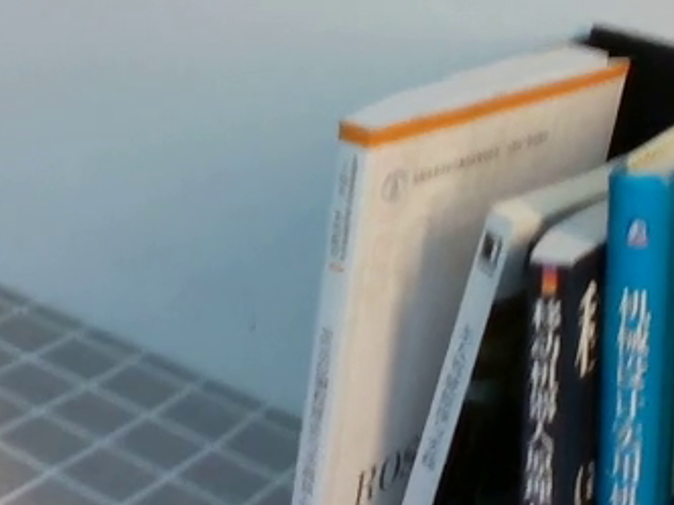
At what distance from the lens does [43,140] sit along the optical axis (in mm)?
811

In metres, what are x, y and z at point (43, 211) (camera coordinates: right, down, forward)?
(-0.195, -0.027, 0.831)

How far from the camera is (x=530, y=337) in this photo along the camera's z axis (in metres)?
0.391

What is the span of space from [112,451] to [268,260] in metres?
0.145

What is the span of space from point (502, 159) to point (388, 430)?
4.51 inches

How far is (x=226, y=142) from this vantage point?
738 mm

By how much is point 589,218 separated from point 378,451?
12.9 cm

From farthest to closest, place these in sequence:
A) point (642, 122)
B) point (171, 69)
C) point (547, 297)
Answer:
point (171, 69)
point (642, 122)
point (547, 297)

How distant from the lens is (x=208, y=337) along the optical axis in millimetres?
793

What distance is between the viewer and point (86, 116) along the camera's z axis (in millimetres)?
787

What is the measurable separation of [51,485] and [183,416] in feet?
0.331

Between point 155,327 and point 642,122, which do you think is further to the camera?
point 155,327

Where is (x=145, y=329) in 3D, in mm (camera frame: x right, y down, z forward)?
(-126, 51, 818)

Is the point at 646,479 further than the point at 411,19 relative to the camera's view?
No

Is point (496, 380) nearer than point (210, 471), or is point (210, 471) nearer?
point (496, 380)

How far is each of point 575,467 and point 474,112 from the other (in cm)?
13.3

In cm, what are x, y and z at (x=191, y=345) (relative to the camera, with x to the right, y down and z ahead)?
(-9.4, 6.0, 80.2)

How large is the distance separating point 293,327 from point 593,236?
1.249 ft

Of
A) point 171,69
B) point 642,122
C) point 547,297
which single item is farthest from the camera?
point 171,69

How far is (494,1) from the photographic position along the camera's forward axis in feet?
2.047

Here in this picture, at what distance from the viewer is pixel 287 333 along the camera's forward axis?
0.760 metres

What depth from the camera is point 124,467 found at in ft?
2.260

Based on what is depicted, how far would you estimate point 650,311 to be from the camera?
0.392 meters
